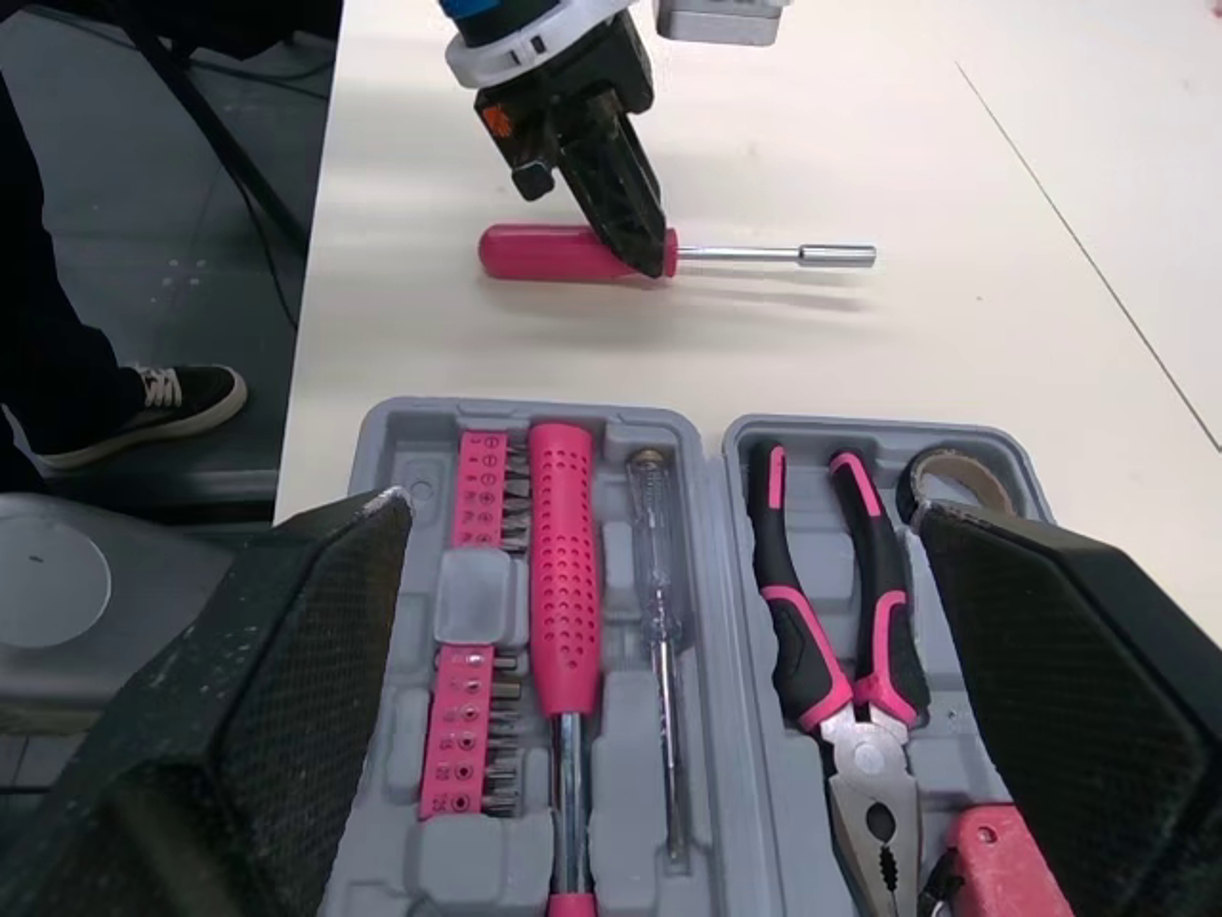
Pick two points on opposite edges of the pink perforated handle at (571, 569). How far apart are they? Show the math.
Real size ≈ 2.0 cm
Opposite edges: (531, 570), (594, 569)
Size in pixels = √((594 − 531)² + (570 − 569)²) = 63 px
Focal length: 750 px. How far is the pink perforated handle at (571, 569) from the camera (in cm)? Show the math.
Depth = focal length × real size ÷ size in pixels = 750 × 2.0 ÷ 63 = 23.8 cm
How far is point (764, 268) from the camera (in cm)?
34.9
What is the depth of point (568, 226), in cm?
33.0
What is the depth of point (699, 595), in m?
0.24
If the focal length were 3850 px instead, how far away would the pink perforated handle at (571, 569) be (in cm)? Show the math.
Depth = focal length × real size ÷ size in pixels = 3850 × 2.0 ÷ 63 = 122.2 cm
